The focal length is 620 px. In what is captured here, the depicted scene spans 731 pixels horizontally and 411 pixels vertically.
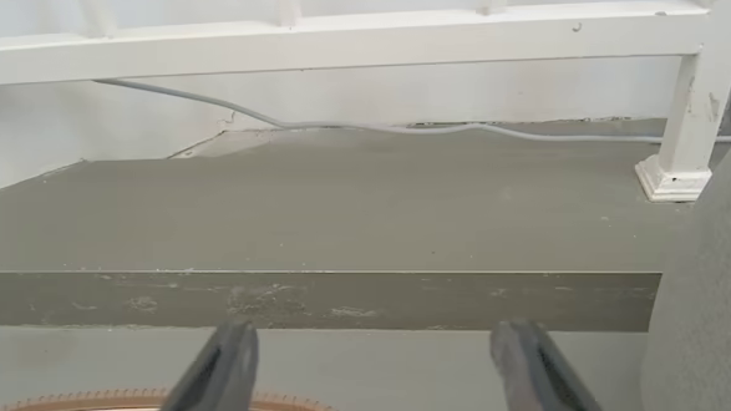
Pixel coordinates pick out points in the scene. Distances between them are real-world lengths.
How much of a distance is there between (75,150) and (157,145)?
0.379ft

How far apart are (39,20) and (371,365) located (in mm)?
579

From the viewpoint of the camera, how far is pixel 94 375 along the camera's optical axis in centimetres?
59.1

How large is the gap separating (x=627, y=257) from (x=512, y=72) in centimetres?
35.1

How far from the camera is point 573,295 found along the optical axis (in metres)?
0.56

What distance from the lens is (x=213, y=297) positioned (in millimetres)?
615

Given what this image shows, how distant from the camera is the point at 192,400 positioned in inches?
3.44

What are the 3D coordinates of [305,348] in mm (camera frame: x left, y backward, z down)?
(58, -598, 143)

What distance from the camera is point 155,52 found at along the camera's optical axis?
24.92 inches

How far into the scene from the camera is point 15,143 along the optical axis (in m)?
0.79

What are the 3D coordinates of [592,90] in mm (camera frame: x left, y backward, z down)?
(-300, -833, -149)

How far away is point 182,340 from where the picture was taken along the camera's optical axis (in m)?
0.62

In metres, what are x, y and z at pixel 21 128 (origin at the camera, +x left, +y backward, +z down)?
(0.438, -0.789, -0.097)

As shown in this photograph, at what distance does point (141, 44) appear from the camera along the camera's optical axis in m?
0.63

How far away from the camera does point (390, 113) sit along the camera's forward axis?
881 millimetres

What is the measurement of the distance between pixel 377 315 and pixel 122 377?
26.2cm

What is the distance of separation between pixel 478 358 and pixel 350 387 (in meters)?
0.12
